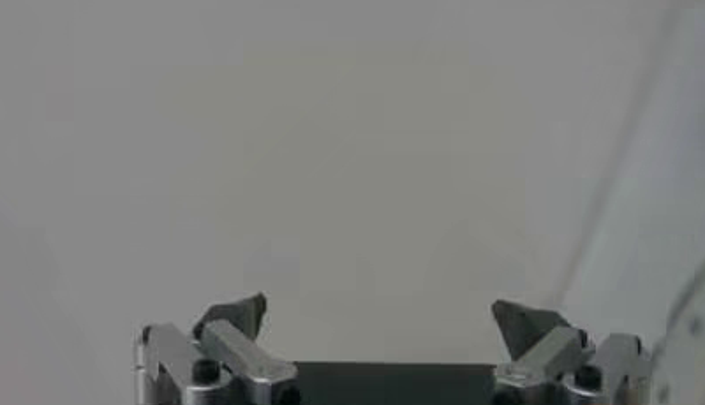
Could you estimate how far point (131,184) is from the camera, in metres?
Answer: 0.698 m from the camera.
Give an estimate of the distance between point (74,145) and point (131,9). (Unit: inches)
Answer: 6.9 in or so.
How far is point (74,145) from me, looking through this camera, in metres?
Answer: Depth: 0.696 m.
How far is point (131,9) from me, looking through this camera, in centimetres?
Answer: About 66.4 cm.
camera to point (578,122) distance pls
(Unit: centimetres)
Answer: Close to 64.5 cm.
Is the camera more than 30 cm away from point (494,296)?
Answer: yes
